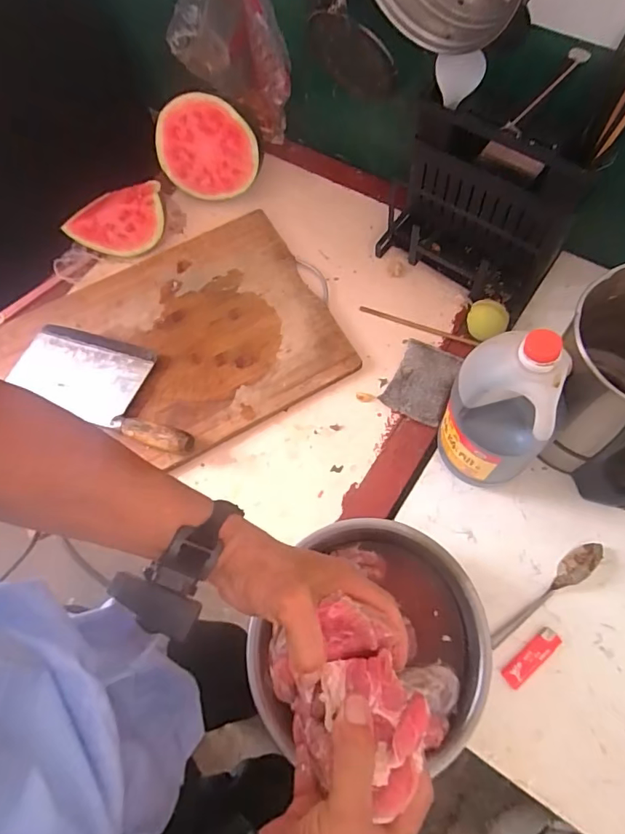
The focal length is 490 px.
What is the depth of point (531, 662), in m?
0.551
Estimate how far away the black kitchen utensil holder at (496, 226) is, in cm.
70.4
